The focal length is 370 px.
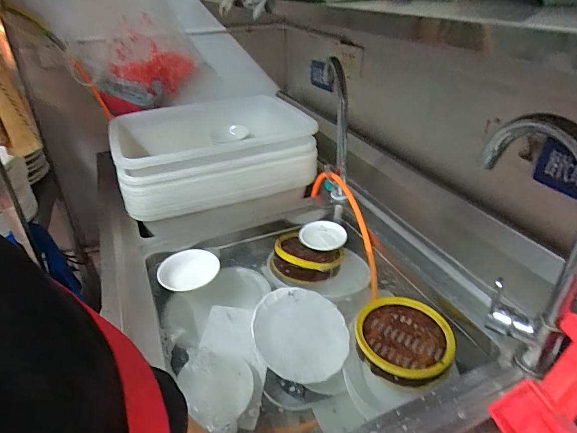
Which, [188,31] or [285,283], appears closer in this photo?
[285,283]

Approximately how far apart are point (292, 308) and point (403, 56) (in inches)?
26.87

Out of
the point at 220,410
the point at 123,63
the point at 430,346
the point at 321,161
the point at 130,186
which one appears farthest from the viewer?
the point at 123,63

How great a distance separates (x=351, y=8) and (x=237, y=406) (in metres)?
0.633

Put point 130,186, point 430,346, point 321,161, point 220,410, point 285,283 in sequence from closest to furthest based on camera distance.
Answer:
point 220,410 → point 430,346 → point 285,283 → point 130,186 → point 321,161

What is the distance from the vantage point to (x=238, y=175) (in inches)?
37.41

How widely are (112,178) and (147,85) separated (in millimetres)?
366

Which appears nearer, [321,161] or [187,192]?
[187,192]

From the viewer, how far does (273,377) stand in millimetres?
625

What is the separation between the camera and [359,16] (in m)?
0.615

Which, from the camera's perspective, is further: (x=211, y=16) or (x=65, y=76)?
(x=211, y=16)

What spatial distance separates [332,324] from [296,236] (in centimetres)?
27.7

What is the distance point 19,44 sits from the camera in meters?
1.058

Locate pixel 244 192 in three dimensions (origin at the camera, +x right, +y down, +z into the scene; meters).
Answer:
(-0.117, -0.063, 0.976)

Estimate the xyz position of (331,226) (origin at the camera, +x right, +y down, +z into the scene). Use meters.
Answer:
(0.108, 0.025, 0.959)

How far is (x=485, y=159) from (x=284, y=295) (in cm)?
43.1

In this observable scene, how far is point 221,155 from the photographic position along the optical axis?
909 mm

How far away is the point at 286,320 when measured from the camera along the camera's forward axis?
71.8cm

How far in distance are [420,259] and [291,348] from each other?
331mm

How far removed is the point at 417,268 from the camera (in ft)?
2.583

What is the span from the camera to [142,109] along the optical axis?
3.833ft

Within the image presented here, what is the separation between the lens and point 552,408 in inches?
17.63

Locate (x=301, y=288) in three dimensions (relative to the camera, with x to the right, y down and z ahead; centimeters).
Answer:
(2.7, 15.1, 78.0)
